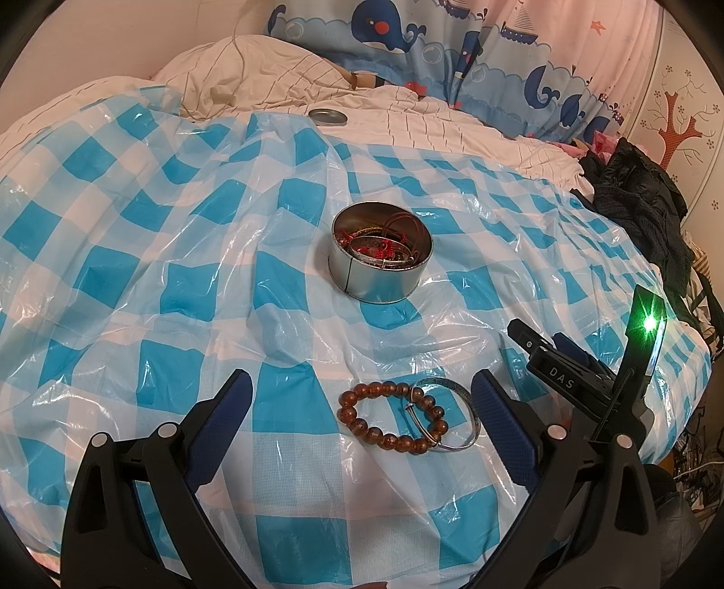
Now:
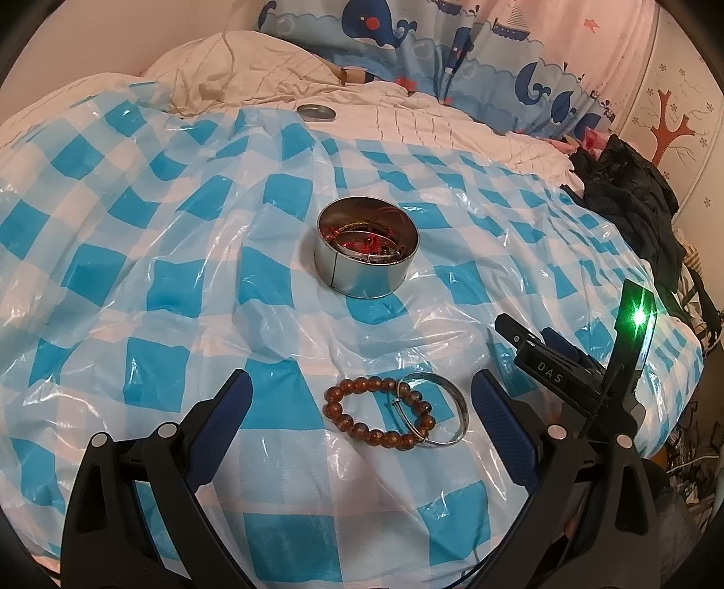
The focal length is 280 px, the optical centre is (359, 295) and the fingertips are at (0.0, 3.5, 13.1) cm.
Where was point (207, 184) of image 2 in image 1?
[220, 188]
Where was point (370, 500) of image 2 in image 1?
[381, 503]
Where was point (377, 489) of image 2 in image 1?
[389, 492]
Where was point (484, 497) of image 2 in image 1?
[494, 501]
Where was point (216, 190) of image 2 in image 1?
[229, 194]
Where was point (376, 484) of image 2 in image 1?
[388, 488]
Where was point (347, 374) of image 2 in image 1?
[361, 379]
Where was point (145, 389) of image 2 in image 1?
[157, 392]
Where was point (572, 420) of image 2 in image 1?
[582, 425]
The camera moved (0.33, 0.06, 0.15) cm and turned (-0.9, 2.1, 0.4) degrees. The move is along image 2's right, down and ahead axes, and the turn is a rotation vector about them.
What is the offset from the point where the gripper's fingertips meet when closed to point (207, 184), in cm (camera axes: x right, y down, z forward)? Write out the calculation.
Match in image 1: (220, 188)
Lens distortion: too large to triangulate
Depth ≈ 25.7 cm
Right of the camera ≈ -16.7 cm
Down from the camera ≈ -12.1 cm
From the fingertips = (right, down, depth) - fingertips = (-16.7, -12.1, 25.7) - (0.0, 3.5, 13.1) = (-16.7, -15.6, 12.6) cm
Would closing now pinch that exact spot? no
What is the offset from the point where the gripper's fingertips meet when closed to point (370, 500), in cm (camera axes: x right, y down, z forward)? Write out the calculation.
Match in image 1: (381, 503)
Lens distortion: too large to triangulate
Depth ≈ 13.3 cm
Right of the camera ≈ 0.7 cm
Down from the camera ≈ 12.2 cm
From the fingertips = (right, down, depth) - fingertips = (0.7, 12.2, 13.3) - (0.0, 3.5, 13.1) = (0.7, 8.7, 0.2) cm
Would closing now pinch that exact spot? no
